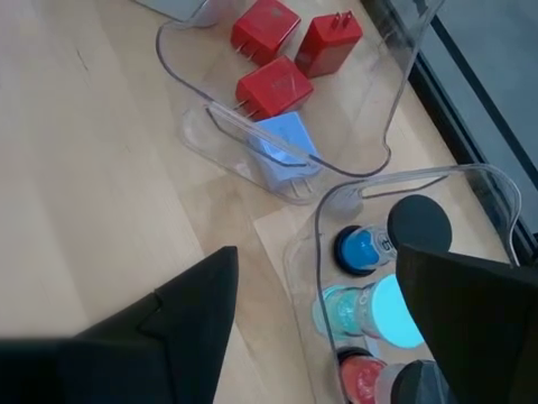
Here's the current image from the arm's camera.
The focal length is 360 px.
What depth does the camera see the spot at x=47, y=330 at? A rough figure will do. 26 centimeters
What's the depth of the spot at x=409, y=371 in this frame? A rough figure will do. 20 centimeters
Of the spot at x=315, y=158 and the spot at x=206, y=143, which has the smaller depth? The spot at x=315, y=158
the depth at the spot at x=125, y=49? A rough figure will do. 34 centimeters
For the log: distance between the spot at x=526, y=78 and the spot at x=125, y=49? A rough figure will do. 207 centimeters
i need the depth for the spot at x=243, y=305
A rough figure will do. 29 centimeters
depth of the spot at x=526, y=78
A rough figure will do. 176 centimeters
